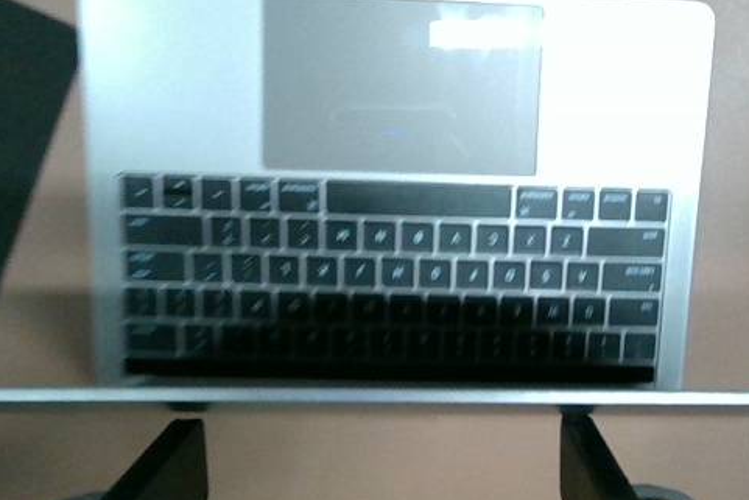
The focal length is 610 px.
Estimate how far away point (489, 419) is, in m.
0.323
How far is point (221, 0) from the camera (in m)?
0.284
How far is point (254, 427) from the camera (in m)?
0.318
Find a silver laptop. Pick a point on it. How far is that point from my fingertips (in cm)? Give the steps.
Where the fingertips would meet: pixel (385, 429), depth ≈ 16.4 cm
Silver laptop: pixel (368, 187), depth ≈ 29.8 cm
Forward = object depth - fingertip depth = 29.8 - 16.4 = 13.4 cm
Right of the fingertips ≈ -1.7 cm
Down from the fingertips ≈ -6.9 cm
Distance = √(forward² + right² + down²) = √(13.4² + (-1.7)² + (-6.9)²) = 15.2 cm
